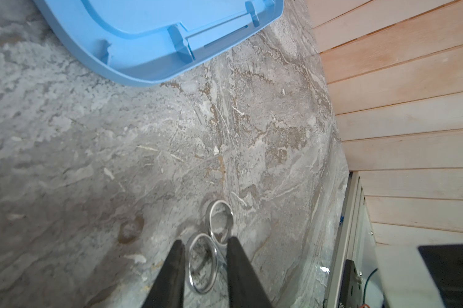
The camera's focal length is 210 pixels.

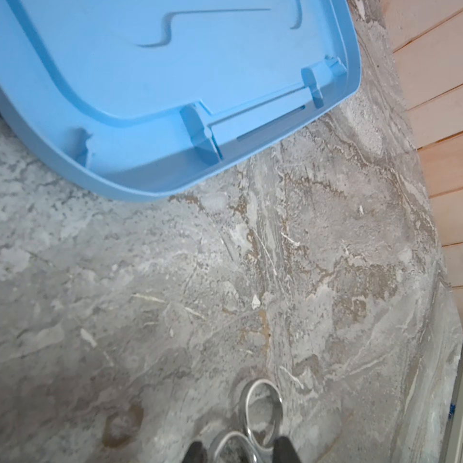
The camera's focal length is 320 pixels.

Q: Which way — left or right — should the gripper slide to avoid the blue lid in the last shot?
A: right
